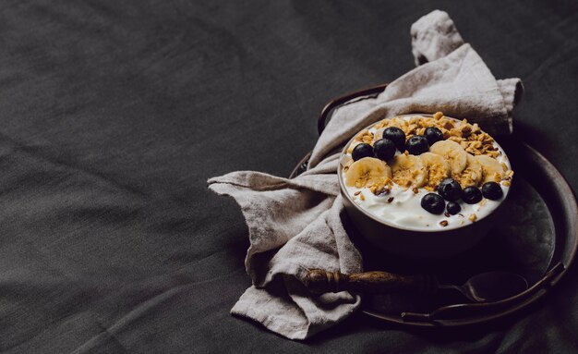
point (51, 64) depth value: 0.942m
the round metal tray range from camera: 0.733m
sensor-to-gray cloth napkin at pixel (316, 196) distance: 0.787m
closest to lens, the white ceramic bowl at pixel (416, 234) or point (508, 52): The white ceramic bowl at pixel (416, 234)
